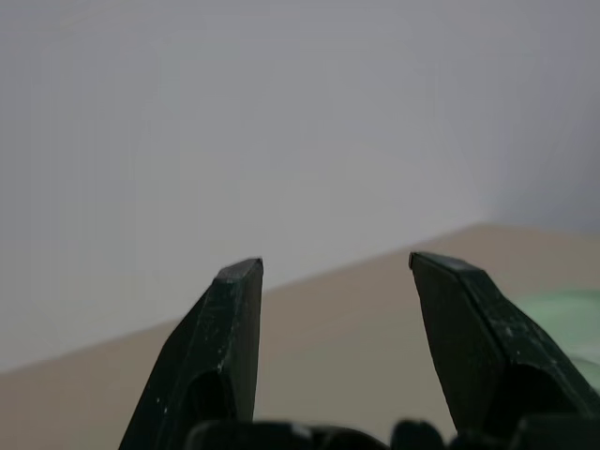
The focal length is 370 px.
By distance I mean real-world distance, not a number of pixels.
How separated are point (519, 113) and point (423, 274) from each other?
0.908 metres

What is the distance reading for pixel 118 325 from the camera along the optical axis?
0.555 meters

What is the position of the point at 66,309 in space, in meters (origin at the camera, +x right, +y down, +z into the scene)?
(-0.333, 0.117, 0.523)

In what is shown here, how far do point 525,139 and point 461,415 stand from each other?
3.105 ft

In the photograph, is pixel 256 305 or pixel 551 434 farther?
pixel 256 305

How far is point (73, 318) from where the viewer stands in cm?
52.9

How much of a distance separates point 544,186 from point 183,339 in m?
1.048

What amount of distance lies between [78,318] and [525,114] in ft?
3.181

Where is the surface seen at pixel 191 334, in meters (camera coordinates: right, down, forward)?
(-0.019, 0.019, 0.066)

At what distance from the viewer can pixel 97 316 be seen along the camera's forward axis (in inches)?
21.29

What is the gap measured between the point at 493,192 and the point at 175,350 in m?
0.911

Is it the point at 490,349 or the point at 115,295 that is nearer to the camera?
the point at 490,349

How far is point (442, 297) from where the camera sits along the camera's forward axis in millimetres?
84

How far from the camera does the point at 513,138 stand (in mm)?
834

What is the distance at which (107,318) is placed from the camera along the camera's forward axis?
1.793 ft

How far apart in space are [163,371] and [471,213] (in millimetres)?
868

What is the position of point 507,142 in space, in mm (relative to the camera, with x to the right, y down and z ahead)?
(469, -194, 830)

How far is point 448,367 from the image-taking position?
0.267 ft

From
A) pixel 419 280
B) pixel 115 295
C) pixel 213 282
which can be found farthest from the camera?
pixel 115 295

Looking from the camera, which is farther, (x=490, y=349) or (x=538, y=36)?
(x=538, y=36)

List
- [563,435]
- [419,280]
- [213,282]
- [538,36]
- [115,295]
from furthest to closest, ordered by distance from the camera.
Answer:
[538,36]
[115,295]
[419,280]
[213,282]
[563,435]

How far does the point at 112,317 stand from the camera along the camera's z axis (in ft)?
1.804

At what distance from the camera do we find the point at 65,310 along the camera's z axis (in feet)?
1.715
